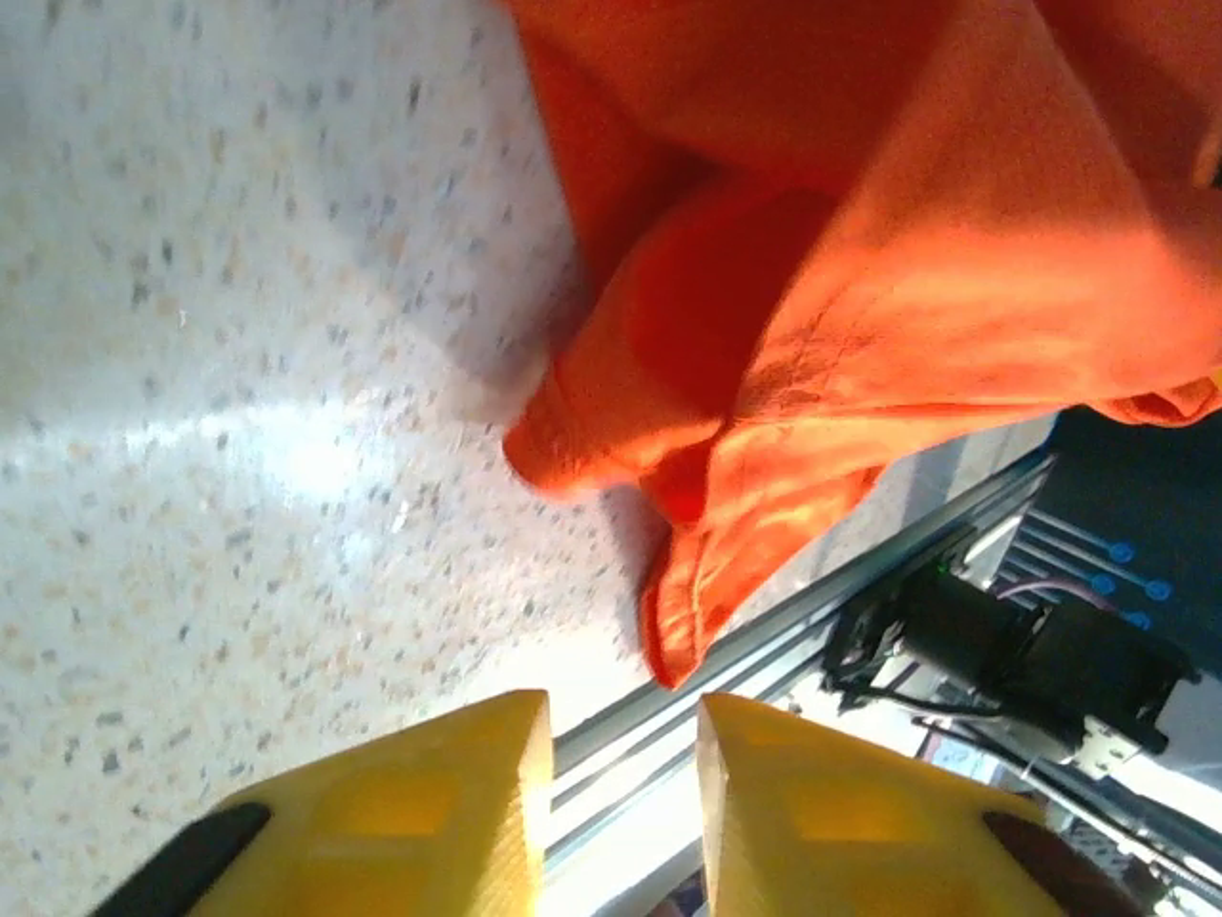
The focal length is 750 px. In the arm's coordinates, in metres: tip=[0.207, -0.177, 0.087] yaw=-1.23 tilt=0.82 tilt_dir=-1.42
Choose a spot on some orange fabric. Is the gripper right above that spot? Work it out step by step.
Orange fabric: at (884, 228)
Spot straight below the gripper: (317, 471)
Gap right in the picture ≈ 0.076 m
Gap up in the picture ≈ 0.043 m
Picture right, in the arm's axes = (cos(yaw), sin(yaw)) = (cos(-1.23), sin(-1.23)) = (0.334, -0.942)
Picture up, in the arm's axes = (-sin(yaw), cos(yaw)) = (0.942, 0.334)
Move = gap right · picture right + gap up · picture up = 0.076 · (0.334, -0.942) + 0.043 · (0.942, 0.334) = (0.066, -0.057) m
Target = tip + move = (0.207, -0.177) + (0.066, -0.057) = (0.273, -0.234) m
Distance to move = √(0.066² + (-0.057)²) = 0.087 m
Lined up (within 0.02 m)? 0.087 ≥ 0.02, so no
